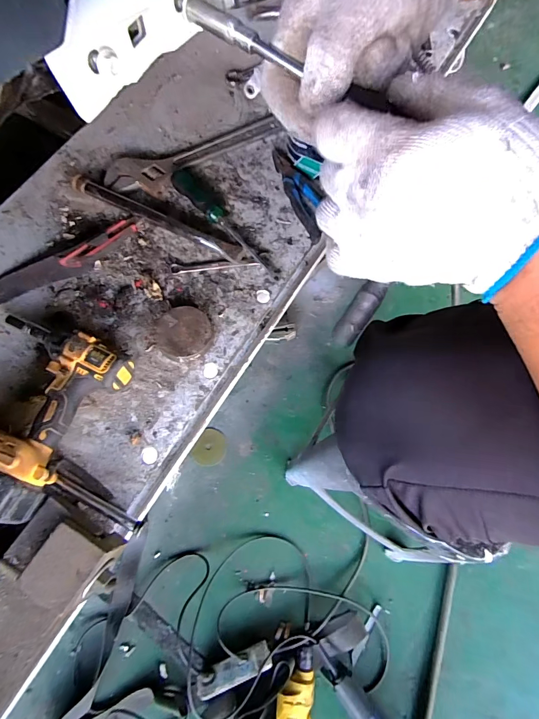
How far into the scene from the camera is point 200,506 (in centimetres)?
98.3

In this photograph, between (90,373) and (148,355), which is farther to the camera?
(148,355)

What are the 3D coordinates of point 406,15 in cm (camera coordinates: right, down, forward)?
(8.2, -20.5, 22.5)

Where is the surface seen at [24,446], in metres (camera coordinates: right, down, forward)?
(-0.291, 0.104, 0.447)

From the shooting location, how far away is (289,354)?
112.6cm

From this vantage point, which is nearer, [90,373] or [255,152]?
[90,373]

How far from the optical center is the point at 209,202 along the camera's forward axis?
640 mm

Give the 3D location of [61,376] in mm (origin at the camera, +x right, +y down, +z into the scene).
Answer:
(-281, 23, 509)

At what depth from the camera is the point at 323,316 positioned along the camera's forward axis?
1.157 meters

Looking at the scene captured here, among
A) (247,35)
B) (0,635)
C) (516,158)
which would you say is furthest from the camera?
(0,635)

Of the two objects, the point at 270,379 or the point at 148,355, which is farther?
the point at 270,379

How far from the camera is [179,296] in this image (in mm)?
598

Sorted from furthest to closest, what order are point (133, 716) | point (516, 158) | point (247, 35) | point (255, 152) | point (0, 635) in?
point (133, 716) → point (255, 152) → point (0, 635) → point (247, 35) → point (516, 158)

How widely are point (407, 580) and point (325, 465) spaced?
550 millimetres

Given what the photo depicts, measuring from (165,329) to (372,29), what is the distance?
42.8 cm

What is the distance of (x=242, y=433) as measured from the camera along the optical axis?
1.044m

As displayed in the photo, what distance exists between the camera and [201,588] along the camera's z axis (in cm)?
91.3

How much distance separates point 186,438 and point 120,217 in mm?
394

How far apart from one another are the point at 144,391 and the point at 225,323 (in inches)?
6.18

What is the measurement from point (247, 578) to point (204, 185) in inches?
35.12

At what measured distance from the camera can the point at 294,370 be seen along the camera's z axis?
1109mm

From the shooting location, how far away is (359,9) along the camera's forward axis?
210 millimetres

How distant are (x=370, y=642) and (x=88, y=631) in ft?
2.194
